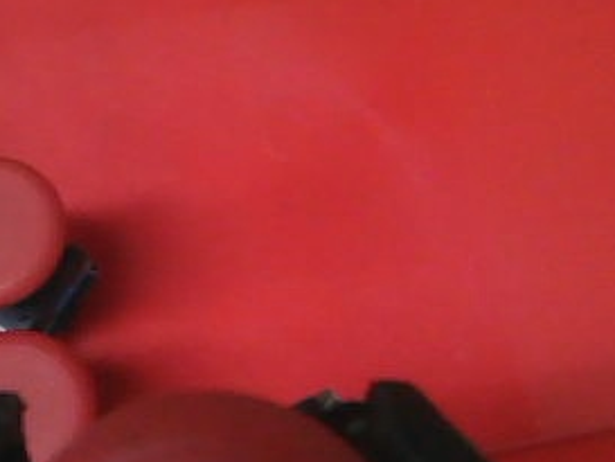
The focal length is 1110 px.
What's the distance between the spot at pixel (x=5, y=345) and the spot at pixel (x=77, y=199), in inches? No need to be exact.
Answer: 4 inches
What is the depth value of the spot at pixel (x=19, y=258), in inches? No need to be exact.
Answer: 10 inches
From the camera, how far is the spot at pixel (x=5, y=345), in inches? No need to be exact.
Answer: 10 inches
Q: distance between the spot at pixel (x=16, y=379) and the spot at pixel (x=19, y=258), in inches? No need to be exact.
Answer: 1 inch
